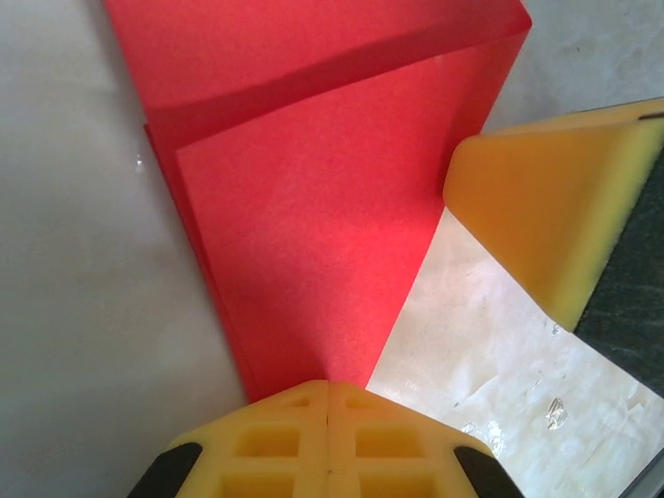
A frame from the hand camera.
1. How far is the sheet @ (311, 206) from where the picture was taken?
The depth is 8.2cm.
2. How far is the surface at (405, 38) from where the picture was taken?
The depth is 8.6cm.
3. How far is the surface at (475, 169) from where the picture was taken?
The depth is 8.7cm.
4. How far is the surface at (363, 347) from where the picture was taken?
The depth is 9.8cm.
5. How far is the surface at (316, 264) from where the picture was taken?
The depth is 8.5cm.
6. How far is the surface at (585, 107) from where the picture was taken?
The depth is 13.7cm.
